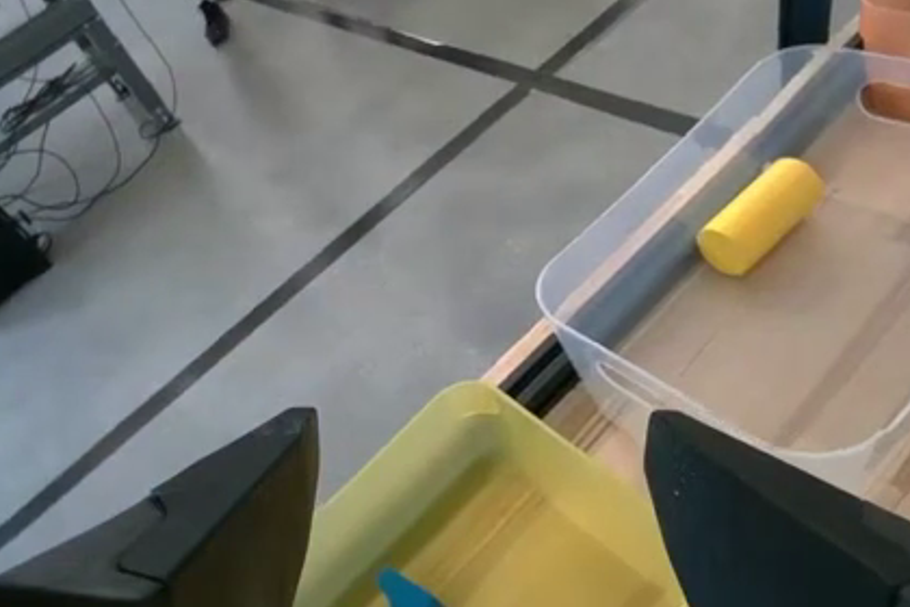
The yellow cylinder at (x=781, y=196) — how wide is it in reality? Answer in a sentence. The span of the yellow cylinder at (x=781, y=196) from edge to edge is 3 centimetres.
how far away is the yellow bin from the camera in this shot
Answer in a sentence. Seen from the camera, the yellow bin lies at a depth of 33 centimetres.
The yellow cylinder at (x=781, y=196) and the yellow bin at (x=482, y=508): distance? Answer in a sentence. Between the yellow cylinder at (x=781, y=196) and the yellow bin at (x=482, y=508), the distance is 21 centimetres.
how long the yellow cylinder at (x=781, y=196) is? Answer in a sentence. The real-world length of the yellow cylinder at (x=781, y=196) comes to approximately 7 centimetres.
